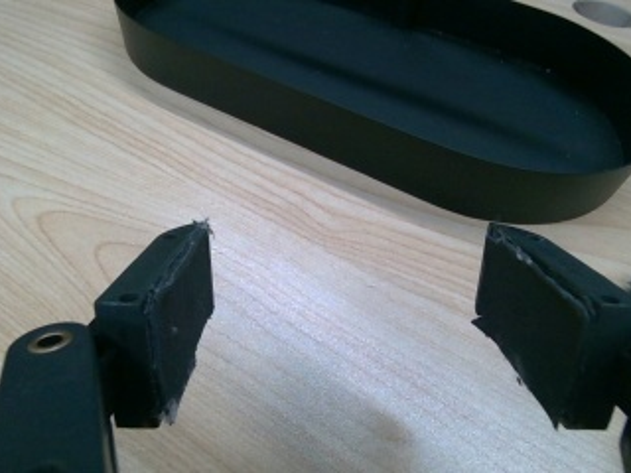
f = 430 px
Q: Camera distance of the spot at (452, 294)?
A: Roughly 156 mm
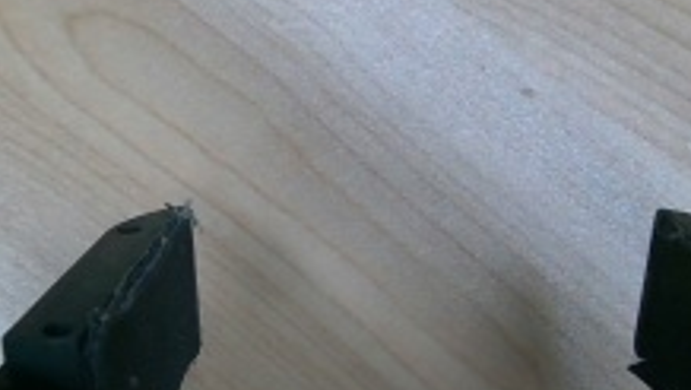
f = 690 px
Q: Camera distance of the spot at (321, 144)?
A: Roughly 120 mm
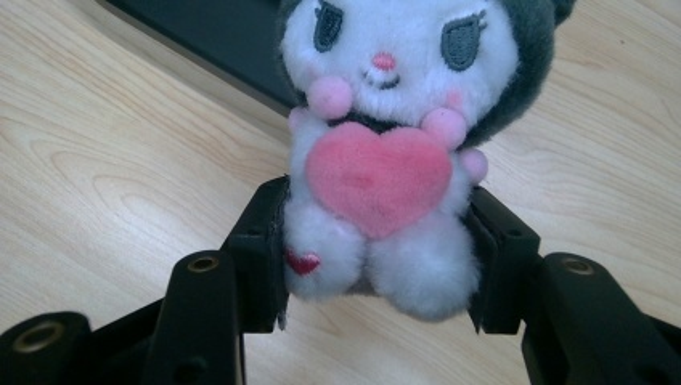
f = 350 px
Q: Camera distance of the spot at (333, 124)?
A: Roughly 73 mm
